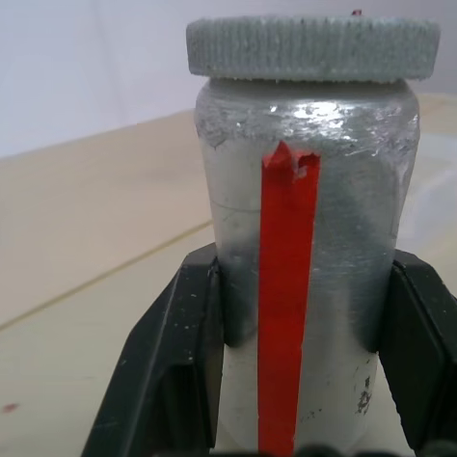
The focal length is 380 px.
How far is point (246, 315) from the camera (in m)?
0.078
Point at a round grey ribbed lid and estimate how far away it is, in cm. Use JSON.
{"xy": [311, 48], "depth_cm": 5.8}
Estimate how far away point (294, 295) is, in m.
0.070
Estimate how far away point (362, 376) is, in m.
0.086
